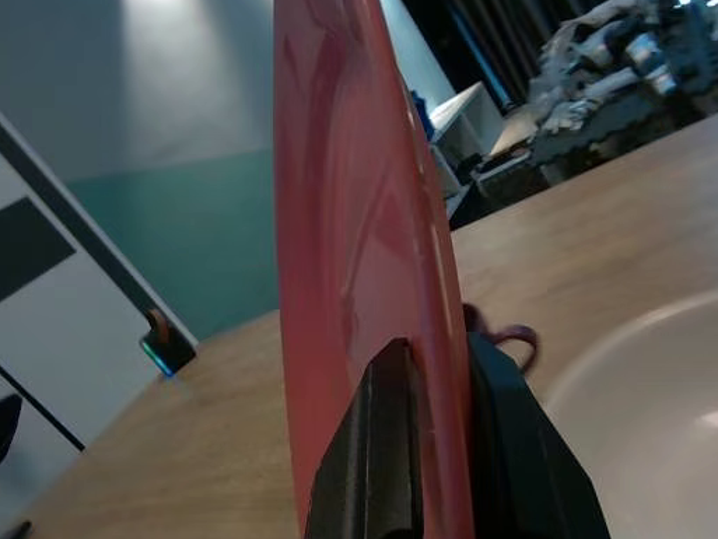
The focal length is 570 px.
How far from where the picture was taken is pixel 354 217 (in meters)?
0.149

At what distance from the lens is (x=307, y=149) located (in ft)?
0.544

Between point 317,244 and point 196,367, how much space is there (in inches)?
31.00

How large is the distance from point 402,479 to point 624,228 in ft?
1.251

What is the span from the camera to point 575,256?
0.410m

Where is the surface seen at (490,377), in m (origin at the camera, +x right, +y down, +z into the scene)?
(0.019, 0.016, 0.083)

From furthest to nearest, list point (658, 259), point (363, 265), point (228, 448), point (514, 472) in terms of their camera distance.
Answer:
1. point (228, 448)
2. point (658, 259)
3. point (363, 265)
4. point (514, 472)

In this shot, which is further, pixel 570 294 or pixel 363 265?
pixel 570 294

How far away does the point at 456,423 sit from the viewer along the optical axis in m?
0.074

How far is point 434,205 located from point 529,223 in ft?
1.535

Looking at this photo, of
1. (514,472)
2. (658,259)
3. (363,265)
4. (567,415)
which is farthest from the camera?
(658,259)

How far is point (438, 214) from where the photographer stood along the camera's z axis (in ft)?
0.265

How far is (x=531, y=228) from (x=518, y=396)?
1.479ft

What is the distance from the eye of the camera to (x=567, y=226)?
46.4cm

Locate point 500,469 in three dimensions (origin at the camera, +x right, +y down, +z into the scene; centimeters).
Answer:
(1.7, 2.5, 6.9)

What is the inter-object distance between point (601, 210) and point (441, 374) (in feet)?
1.379

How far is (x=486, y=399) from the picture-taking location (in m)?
0.079

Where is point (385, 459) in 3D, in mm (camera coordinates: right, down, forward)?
(3, 24, 71)

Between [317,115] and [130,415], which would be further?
[130,415]

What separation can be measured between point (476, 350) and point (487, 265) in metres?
0.422

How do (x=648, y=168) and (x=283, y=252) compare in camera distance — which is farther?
(x=648, y=168)

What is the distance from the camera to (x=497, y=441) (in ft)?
0.238

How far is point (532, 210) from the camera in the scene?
545mm
